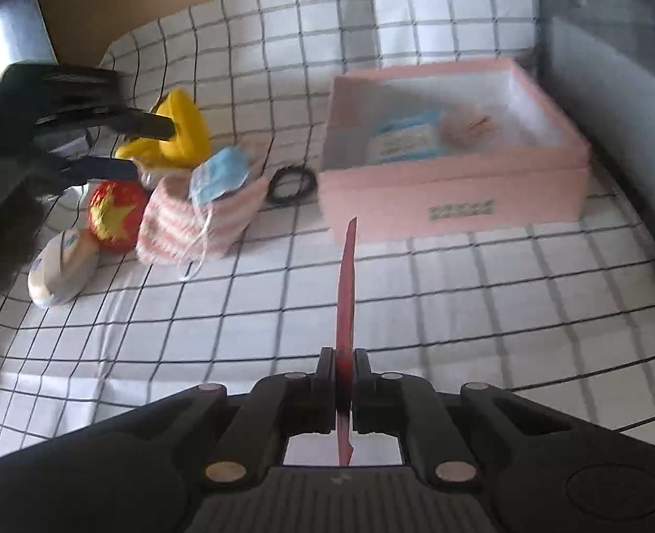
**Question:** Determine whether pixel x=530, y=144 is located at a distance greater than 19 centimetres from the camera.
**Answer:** yes

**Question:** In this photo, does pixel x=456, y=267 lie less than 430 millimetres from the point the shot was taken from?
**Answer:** yes

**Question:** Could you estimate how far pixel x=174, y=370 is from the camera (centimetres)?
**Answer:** roughly 25.2 centimetres

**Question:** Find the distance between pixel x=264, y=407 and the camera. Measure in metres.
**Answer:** roughly 0.077 metres

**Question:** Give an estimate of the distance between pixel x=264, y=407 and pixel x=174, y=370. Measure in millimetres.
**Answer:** roughly 205 millimetres

